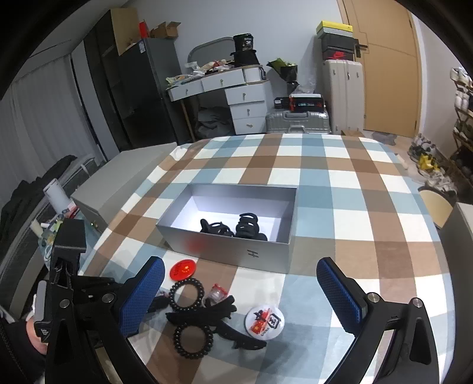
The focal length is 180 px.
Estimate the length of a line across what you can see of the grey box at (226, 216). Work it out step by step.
Physical span ≈ 11.4 cm
Endpoints: (221, 262), (230, 184)
Span in the image = √((230 − 221)² + (262 − 184)²) = 79 px
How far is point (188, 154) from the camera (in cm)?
56.7
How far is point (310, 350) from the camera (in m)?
0.13
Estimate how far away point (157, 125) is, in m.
1.75
